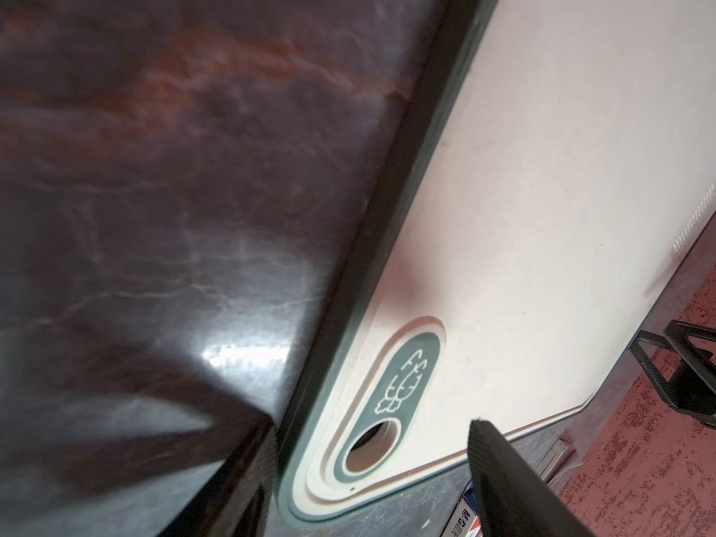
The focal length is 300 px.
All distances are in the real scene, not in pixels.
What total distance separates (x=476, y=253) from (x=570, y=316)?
0.112 m

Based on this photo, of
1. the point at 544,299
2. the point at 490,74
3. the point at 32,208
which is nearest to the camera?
the point at 32,208

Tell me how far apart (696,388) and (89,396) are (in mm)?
476

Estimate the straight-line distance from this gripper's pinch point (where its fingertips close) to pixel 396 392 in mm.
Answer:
19

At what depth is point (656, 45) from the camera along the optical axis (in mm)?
100

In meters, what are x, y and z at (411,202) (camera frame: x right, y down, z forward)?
(0.014, -0.016, 0.079)

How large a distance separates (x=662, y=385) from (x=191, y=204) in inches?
18.30

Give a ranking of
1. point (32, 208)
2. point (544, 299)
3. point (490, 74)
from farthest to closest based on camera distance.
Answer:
point (544, 299), point (490, 74), point (32, 208)

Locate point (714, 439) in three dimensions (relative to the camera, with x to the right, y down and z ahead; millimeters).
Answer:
(653, 293, 515)

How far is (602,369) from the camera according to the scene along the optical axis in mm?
312

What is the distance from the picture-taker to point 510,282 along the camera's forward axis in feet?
0.379

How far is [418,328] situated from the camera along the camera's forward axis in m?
0.102

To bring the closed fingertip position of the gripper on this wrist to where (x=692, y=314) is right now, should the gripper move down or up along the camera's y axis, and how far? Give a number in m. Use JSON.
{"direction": "down", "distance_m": 0.035}

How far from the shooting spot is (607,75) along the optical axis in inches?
3.64

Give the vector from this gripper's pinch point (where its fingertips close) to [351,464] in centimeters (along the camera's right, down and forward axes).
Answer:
(-0.7, 2.0, 2.0)

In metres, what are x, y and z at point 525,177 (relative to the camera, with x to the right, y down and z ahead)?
(0.053, -0.027, 0.093)

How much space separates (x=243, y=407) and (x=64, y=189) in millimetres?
64

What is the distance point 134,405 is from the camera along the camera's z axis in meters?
0.072

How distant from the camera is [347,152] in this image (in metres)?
0.072

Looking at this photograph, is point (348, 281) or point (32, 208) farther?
point (348, 281)

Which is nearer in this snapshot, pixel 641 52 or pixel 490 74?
pixel 490 74

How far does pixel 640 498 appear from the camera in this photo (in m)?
0.577

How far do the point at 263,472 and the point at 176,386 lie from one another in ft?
0.112

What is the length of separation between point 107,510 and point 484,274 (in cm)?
12.5

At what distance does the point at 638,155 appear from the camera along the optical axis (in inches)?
5.03

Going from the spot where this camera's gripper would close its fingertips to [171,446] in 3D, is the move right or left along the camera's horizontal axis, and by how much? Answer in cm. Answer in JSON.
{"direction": "left", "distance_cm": 5.4}

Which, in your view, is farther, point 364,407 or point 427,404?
point 427,404
